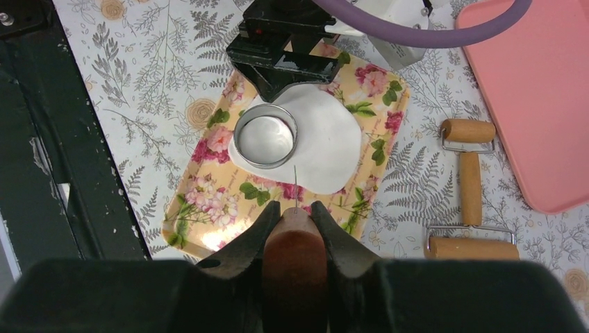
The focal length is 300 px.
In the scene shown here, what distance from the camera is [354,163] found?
36.6cm

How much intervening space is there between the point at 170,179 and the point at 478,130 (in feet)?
1.25

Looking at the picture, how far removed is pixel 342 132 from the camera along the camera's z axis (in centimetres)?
36.5

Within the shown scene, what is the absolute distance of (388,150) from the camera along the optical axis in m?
0.37

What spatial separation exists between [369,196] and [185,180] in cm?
21.7

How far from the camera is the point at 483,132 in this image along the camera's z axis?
1.221 feet

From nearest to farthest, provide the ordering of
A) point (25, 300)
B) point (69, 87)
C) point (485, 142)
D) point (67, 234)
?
1. point (25, 300)
2. point (67, 234)
3. point (69, 87)
4. point (485, 142)

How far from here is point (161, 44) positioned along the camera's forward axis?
1.214ft

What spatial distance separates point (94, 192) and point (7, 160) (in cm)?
9.7

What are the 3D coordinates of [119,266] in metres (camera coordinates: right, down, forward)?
(-0.023, 0.013, 0.039)

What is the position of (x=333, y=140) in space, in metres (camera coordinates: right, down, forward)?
(0.043, -0.036, 0.362)

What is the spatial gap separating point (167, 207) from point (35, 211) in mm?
138

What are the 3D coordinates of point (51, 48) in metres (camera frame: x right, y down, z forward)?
(-0.292, -0.144, 0.353)

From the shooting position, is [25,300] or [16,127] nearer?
[25,300]

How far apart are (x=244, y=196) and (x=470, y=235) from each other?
0.29 metres

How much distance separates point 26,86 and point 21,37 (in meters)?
0.06

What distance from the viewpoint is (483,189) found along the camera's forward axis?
1.287 feet

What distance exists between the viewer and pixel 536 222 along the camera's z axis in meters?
0.39

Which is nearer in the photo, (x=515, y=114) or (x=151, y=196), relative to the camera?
(x=151, y=196)

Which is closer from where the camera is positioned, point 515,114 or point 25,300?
point 25,300

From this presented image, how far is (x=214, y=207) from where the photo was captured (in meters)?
0.35

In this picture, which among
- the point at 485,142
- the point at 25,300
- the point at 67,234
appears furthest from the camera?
the point at 485,142

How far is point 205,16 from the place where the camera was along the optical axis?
0.38 m
